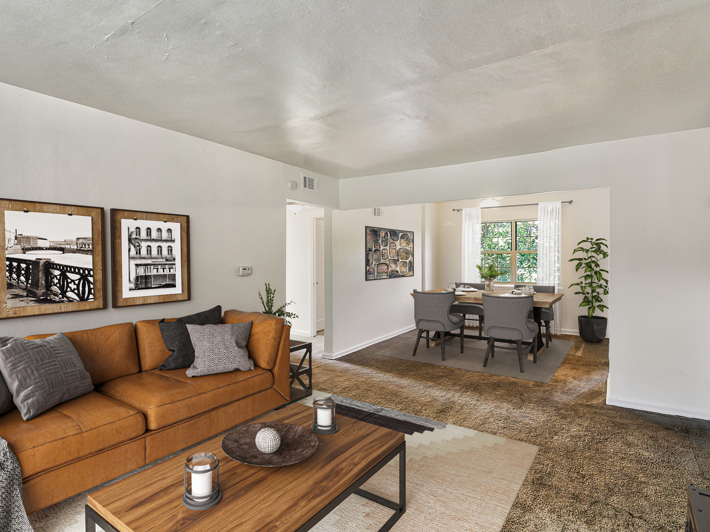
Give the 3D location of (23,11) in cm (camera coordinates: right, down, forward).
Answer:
(-145, -111, 177)

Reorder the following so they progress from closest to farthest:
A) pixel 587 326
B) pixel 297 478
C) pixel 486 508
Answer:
pixel 297 478 → pixel 486 508 → pixel 587 326

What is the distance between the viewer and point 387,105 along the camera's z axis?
2.76 metres

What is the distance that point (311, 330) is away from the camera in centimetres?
640

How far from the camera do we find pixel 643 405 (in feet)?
11.0

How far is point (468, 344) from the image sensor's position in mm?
5991

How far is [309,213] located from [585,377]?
4.36 metres

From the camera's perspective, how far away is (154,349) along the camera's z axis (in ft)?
10.1

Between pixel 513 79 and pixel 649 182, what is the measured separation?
75.9 inches

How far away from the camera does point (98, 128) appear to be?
9.81ft

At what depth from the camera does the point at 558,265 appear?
257 inches

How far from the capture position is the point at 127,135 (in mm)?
3158

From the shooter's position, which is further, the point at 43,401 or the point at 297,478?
the point at 43,401

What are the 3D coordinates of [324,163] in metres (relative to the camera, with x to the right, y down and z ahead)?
(-0.34, -1.17, 4.48)

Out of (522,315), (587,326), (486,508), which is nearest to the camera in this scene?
(486,508)

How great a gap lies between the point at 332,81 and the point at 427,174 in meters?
2.43

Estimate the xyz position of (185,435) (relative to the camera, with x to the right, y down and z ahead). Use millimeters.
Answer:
(-1113, 1116, 2625)

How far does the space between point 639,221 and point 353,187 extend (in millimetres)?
3207

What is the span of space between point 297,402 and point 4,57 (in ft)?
10.1

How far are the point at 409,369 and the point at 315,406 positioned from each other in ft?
8.77

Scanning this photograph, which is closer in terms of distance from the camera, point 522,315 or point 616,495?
point 616,495

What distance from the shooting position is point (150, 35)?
1934 mm

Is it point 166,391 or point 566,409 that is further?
point 566,409
